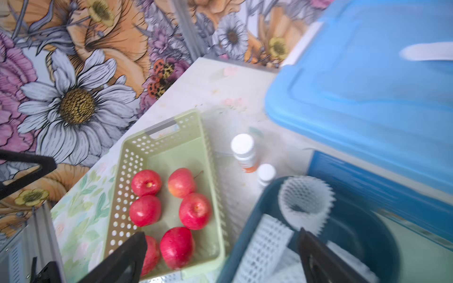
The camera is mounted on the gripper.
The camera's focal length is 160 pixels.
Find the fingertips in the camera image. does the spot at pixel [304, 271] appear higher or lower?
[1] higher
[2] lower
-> [2] lower
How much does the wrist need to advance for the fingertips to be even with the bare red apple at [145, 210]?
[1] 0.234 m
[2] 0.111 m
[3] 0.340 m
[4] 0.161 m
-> [4] 0.161 m
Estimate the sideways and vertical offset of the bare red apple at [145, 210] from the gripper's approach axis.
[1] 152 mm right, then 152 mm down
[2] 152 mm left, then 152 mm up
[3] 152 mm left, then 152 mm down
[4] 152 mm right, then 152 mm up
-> [3] 152 mm left, then 152 mm down
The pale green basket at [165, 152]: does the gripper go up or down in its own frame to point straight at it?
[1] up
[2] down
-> [2] down
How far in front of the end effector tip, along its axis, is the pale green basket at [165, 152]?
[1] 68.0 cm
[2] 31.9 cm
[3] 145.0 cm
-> [2] 31.9 cm
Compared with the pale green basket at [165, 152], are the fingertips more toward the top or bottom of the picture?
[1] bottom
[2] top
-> [1] bottom
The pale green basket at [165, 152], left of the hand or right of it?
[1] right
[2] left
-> [2] left
